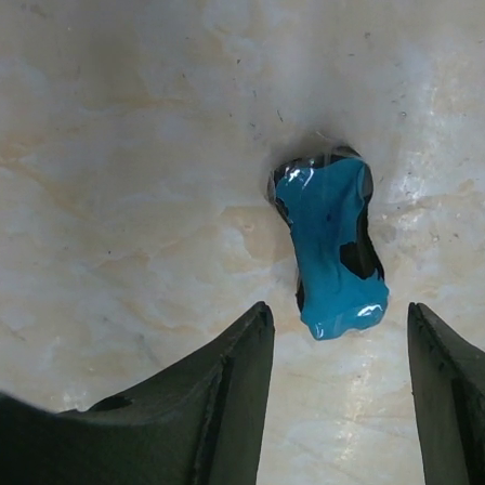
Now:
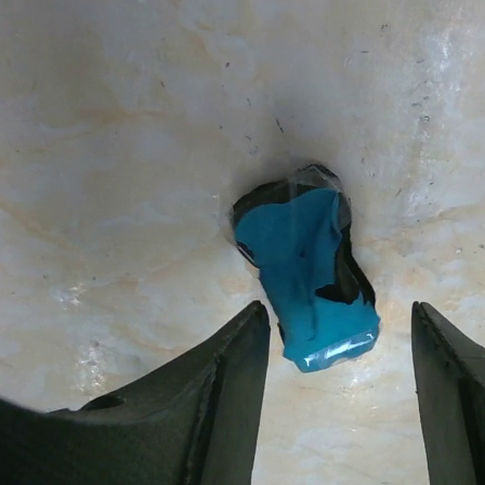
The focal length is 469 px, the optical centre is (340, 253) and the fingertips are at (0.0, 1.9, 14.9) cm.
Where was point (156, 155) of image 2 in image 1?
[174, 138]
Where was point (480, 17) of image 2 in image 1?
[444, 30]
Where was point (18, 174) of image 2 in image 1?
[55, 150]
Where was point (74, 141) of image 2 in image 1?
[106, 122]
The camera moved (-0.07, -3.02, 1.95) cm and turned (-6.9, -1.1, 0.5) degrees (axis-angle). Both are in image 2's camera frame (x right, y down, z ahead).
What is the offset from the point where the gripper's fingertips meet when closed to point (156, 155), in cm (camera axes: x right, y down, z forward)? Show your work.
Match in image 1: (174, 138)
Lens distortion: small
Without the rotation = (174, 138) rotated by (6.9, 1.1, -0.5) degrees = (177, 78)
Parallax in y = 78 − 155 = -77 px
Pixels from centre = 78 − 253 = -175 px
Depth = (focal length × move down − pixels from centre × move ahead) ÷ parallax = (469 × (-3.02) − (-175) × 1.95) ÷ (-77) = (-1416.38 − (-341.25)) ÷ (-77) = -1075.13 ÷ (-77) = 14.0 cm
Right of the camera = (x − centre x) × depth ÷ focal length = (156 − 340) × 14.0 ÷ 469 = -5.5 cm
Down from the camera = (y − centre y) × depth ÷ focal length = (155 − 253) × 14.0 ÷ 469 = -2.9 cm
From the fingertips = (right, down, depth) − fingertips = (-5.5, -2.9, 14.0) − (0.0, 1.9, 14.9) = (-5.5, -4.8, -0.9) cm
Would the fingertips close on that exact spot? no
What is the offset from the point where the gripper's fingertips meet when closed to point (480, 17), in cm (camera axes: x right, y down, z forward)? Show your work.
Match in image 1: (444, 30)
Lens distortion: small
Without the rotation = (444, 30) rotated by (6.9, 1.1, -0.5) degrees = (459, -46)
Parallax in y = -46 − 17 = -63 px
Pixels from centre = -46 − 253 = -299 px
Depth = (focal length × move down − pixels from centre × move ahead) ÷ parallax = (469 × (-3.02) − (-299) × 1.95) ÷ (-63) = (-1416.38 − (-583.05)) ÷ (-63) = -833.33 ÷ (-63) = 13.2 cm
Right of the camera = (x − centre x) × depth ÷ focal length = (480 − 340) × 13.2 ÷ 469 = 3.9 cm
Down from the camera = (y − centre y) × depth ÷ focal length = (17 − 253) × 13.2 ÷ 469 = -6.6 cm
From the fingertips = (right, down, depth) − fingertips = (3.9, -6.6, 13.2) − (0.0, 1.9, 14.9) = (3.9, -8.5, -1.7) cm
Would the fingertips close on that exact spot? no
